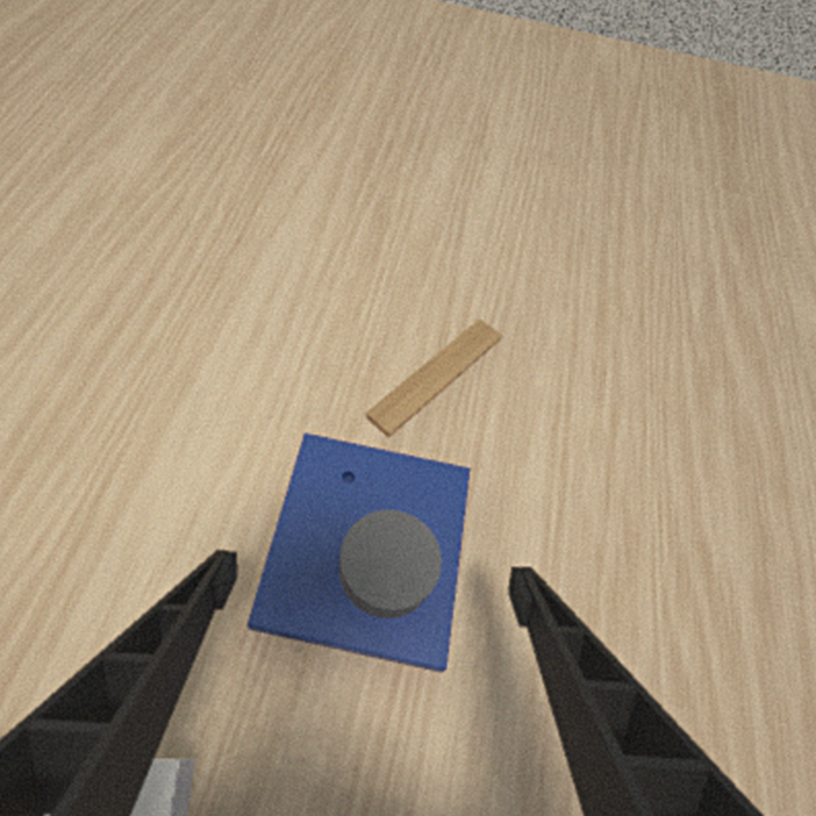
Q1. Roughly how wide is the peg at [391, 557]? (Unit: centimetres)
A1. 3.1 cm

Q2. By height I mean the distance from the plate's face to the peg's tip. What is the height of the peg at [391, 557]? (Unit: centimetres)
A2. 1.3 cm

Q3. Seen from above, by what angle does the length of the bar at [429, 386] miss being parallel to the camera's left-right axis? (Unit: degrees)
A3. 48 deg

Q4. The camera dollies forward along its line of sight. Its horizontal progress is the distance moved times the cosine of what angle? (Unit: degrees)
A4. 57 deg

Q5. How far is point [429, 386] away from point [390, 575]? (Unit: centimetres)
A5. 8.6 cm

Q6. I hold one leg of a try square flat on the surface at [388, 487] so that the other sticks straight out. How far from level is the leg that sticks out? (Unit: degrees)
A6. 90 deg

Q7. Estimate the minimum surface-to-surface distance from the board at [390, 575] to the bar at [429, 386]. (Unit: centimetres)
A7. 0.9 cm

